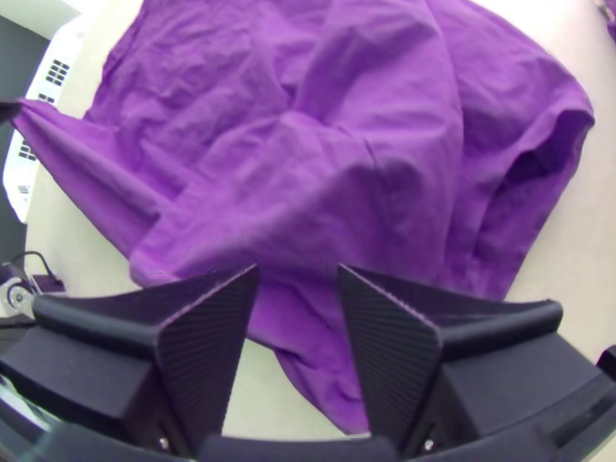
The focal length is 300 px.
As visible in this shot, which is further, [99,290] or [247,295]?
[99,290]

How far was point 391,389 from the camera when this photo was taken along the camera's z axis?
0.064 metres

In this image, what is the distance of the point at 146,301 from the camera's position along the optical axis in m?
0.055

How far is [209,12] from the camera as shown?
273mm

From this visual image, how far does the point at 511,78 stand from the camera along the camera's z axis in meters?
0.143

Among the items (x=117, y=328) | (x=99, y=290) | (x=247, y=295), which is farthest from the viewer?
(x=99, y=290)

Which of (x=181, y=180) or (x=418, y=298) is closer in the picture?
(x=418, y=298)

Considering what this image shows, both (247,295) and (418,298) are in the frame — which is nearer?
(418,298)

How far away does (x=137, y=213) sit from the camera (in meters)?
0.216

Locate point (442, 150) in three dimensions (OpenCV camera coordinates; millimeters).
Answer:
(73, -42, 142)

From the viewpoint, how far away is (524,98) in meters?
0.138

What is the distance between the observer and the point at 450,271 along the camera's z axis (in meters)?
0.179

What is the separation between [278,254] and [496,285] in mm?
147

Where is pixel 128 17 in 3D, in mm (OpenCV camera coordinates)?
(-320, -367, 343)

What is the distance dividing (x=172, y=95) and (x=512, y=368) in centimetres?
33.5

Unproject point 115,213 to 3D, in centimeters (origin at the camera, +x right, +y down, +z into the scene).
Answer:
(-16.8, -1.1, 21.8)

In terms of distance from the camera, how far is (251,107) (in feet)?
0.736

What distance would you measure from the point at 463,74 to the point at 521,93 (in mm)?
43

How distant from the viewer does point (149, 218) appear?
21.3cm

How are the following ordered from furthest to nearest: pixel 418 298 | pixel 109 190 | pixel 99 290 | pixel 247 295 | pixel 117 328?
pixel 99 290, pixel 109 190, pixel 247 295, pixel 418 298, pixel 117 328

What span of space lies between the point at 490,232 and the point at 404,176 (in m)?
0.083

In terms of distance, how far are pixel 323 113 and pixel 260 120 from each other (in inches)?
2.25

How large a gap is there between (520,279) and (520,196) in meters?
0.063
